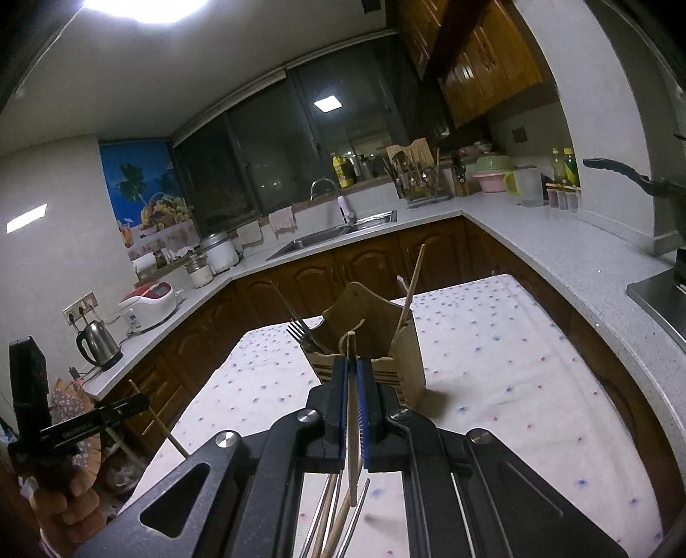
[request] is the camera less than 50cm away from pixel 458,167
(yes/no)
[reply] No
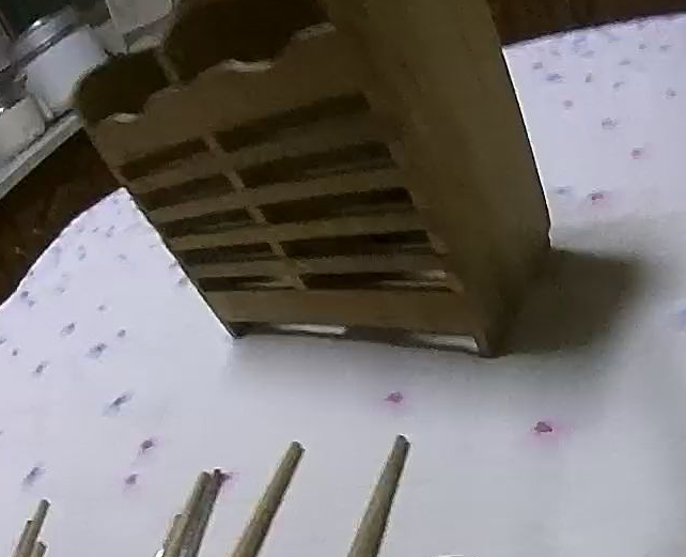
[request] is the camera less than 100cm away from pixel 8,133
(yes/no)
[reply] No
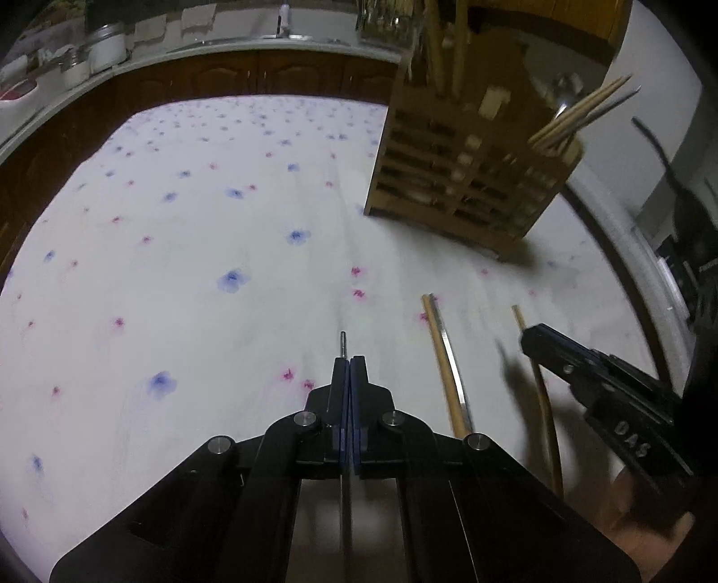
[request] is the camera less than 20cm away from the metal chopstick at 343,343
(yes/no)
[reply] Yes
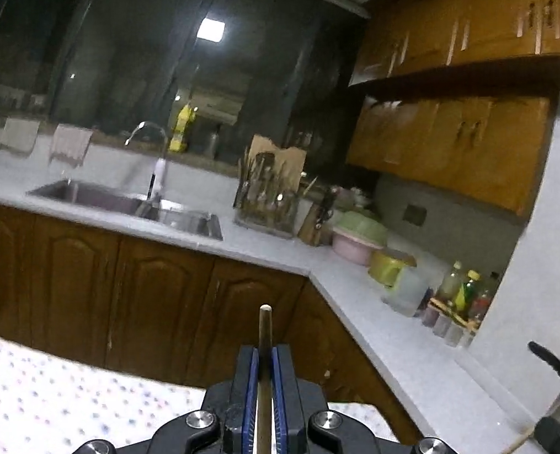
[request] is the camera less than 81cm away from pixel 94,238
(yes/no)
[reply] No
